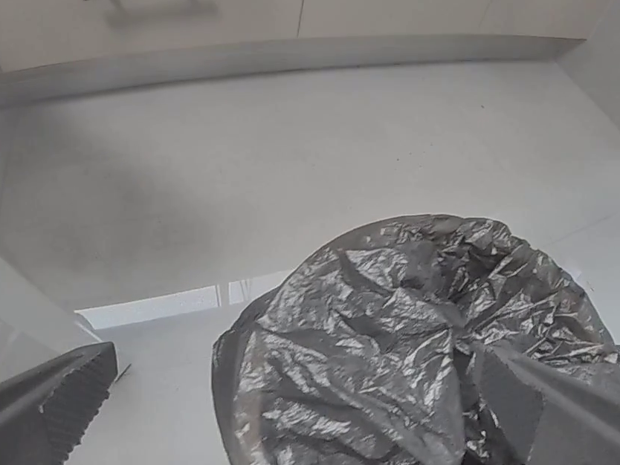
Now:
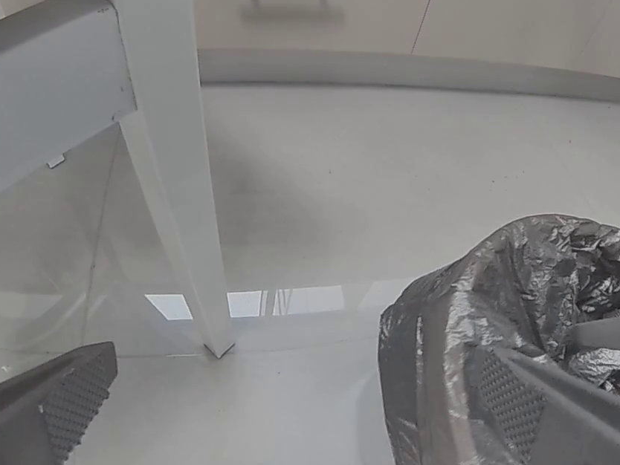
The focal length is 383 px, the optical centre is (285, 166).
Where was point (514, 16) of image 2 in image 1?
out of view
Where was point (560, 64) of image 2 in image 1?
[462, 28]
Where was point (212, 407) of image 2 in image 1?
[114, 428]
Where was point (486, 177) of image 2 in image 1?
[389, 154]
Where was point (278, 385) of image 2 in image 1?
[176, 399]
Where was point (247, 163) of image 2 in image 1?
[135, 173]
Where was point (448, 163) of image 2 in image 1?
[347, 145]
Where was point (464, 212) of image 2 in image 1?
[364, 194]
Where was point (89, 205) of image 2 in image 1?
out of view
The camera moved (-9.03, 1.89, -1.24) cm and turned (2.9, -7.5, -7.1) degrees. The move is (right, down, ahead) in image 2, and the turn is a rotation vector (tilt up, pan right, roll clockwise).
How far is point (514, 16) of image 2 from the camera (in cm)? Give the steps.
Match in image 1: out of view, so can't triangulate
Estimated depth ≈ 56.3 cm
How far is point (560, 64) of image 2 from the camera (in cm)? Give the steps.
Match in image 1: (462, 28)
Lens distortion: too large to triangulate
Estimated depth ≈ 65.0 cm
